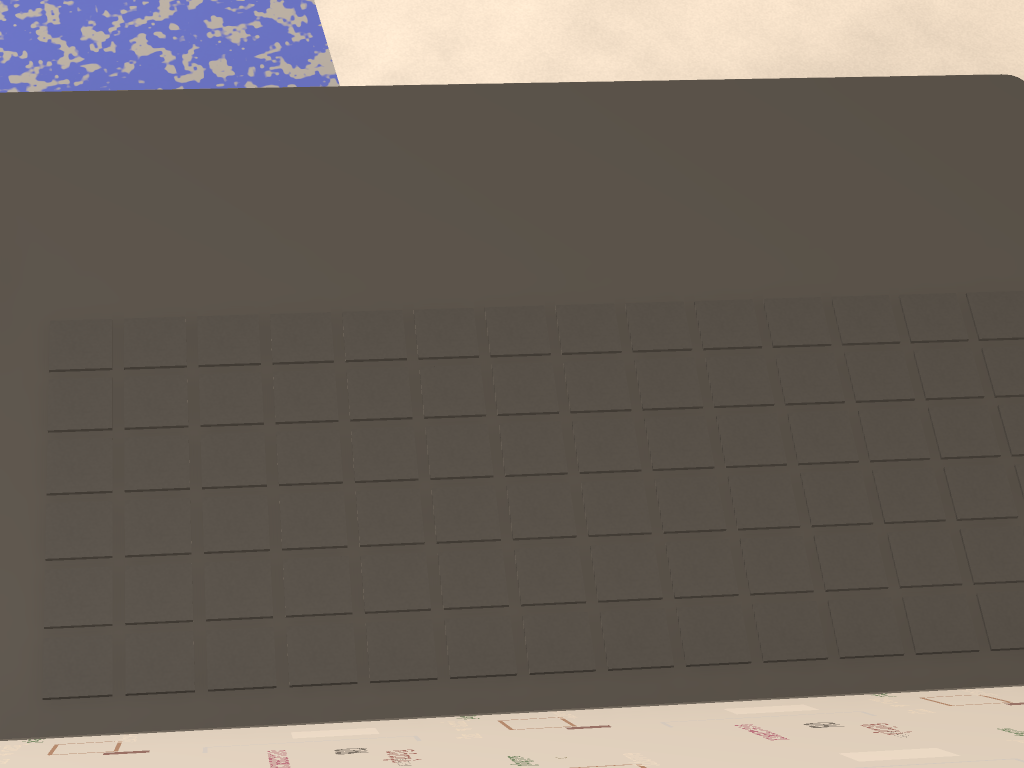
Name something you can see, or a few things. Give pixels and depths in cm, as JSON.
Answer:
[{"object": "laptop", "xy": [514, 425], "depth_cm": 58.4}]

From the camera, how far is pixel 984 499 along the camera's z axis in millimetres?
582

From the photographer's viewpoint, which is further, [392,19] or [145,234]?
[392,19]

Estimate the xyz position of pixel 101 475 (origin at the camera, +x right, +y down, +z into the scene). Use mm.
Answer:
(-102, 23, 565)

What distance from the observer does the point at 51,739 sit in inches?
20.08

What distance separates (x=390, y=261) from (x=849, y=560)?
14.8cm

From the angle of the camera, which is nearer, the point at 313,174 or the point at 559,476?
the point at 559,476

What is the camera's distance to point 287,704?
0.53m

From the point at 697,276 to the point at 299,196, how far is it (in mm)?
111

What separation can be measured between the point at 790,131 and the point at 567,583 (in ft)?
0.56

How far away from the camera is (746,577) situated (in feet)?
1.85

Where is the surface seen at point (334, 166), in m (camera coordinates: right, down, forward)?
(-0.049, -0.061, 0.633)

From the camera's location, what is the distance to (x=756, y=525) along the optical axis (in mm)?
572

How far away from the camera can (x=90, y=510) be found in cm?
55.8

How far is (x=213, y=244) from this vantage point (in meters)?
0.61

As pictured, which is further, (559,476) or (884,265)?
(884,265)

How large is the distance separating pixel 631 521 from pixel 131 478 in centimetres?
12.5

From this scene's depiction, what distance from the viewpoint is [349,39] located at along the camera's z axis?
26.81 inches
